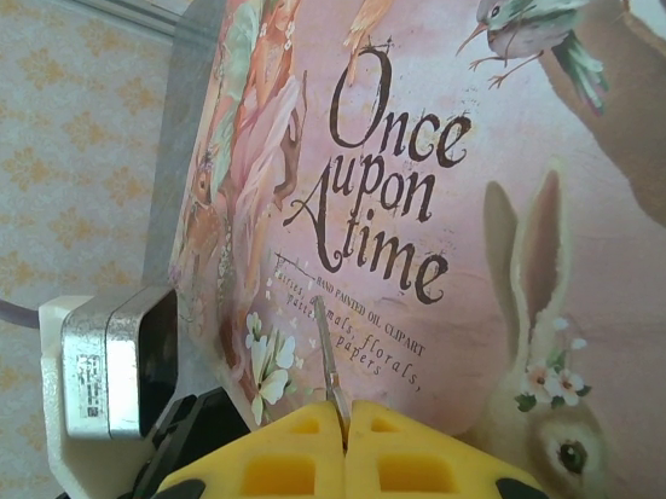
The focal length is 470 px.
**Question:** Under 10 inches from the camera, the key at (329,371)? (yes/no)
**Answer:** yes

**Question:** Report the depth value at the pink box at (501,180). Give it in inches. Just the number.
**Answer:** 3.2

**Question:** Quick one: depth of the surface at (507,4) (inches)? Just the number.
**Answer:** 3.3

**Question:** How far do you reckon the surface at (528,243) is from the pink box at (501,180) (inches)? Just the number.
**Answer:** 0.5

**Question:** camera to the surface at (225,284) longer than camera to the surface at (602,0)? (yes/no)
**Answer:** yes

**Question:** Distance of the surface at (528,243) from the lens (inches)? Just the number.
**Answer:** 3.0

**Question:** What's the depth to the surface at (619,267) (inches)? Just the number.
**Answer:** 2.5

